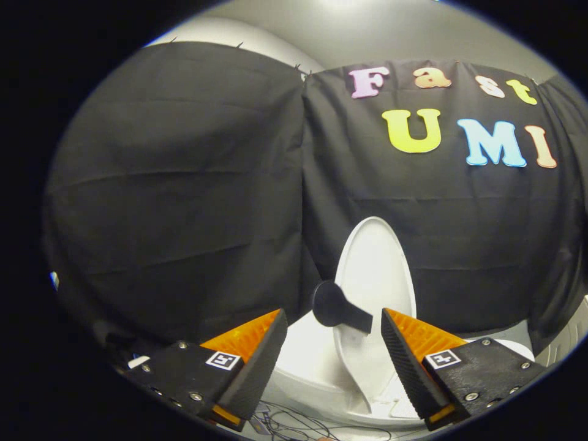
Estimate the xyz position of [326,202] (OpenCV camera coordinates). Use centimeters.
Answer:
(18.4, -11.9, 112.9)

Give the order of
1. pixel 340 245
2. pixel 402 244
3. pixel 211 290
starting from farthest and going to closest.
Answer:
pixel 340 245
pixel 402 244
pixel 211 290

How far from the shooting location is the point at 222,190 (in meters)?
0.839

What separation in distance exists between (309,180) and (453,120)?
95.2 cm

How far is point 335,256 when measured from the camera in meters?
1.104

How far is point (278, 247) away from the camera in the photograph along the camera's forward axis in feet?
3.379

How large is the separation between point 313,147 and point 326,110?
321mm

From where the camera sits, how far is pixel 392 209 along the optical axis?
934mm

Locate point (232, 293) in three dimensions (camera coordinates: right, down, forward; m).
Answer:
(-0.291, 0.363, 0.818)

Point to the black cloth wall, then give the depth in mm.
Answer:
(185,184), 721 mm

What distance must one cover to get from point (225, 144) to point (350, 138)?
70.1cm

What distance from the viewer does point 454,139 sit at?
0.715 meters

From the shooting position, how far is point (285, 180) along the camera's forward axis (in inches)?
43.23

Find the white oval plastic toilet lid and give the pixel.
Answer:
(375, 275)

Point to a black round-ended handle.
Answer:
[337, 308]

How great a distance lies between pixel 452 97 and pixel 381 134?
22.39 inches

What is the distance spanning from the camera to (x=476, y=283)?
643mm

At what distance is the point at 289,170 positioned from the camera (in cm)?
111.6

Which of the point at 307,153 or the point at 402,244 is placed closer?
the point at 402,244
